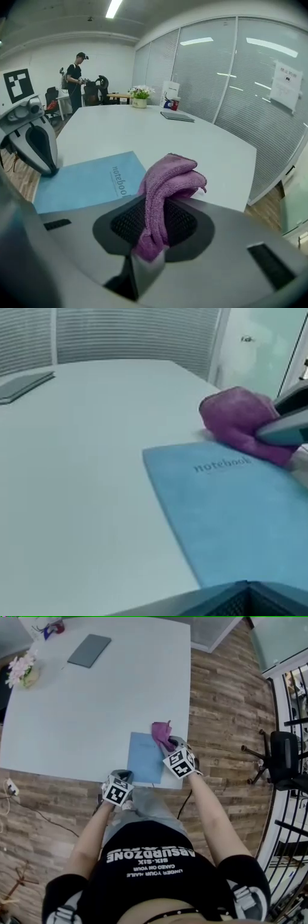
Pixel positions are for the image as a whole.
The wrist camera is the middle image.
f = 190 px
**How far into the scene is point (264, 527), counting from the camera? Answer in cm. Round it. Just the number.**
12

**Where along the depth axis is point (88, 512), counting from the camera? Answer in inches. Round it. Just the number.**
6

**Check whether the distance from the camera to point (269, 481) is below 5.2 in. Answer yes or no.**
no

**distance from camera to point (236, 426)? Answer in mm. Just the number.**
206

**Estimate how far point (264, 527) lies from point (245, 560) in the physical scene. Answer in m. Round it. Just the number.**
0.04

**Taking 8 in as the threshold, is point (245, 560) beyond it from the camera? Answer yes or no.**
no

